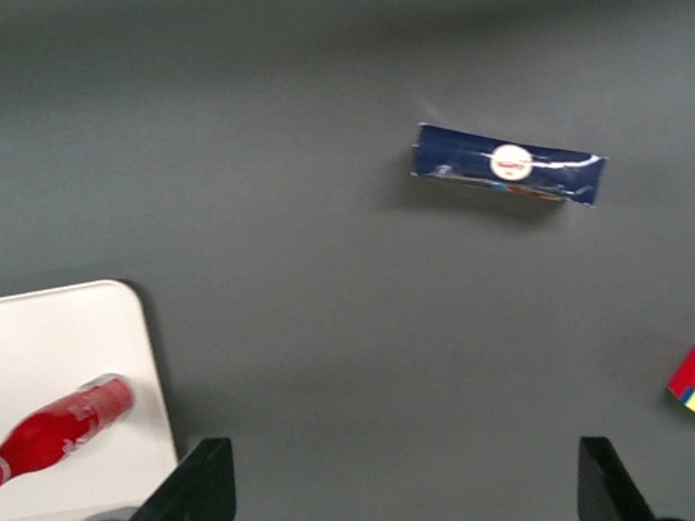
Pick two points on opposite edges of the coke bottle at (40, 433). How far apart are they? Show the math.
True span ≈ 4.9 cm
Endpoints: (28, 416), (59, 461)
Span in the image = √((59 − 28)² + (461 − 416)²) = 55 px
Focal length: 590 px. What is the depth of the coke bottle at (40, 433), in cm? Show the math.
Depth = focal length × true span / span in the image = 590 × 4.9 / 55 = 52.6 cm
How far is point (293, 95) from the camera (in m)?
0.600
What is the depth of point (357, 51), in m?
0.594
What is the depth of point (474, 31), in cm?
59.1
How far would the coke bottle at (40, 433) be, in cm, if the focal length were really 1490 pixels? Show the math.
Depth = focal length × true span / span in the image = 1490 × 4.9 / 55 = 132.7 cm
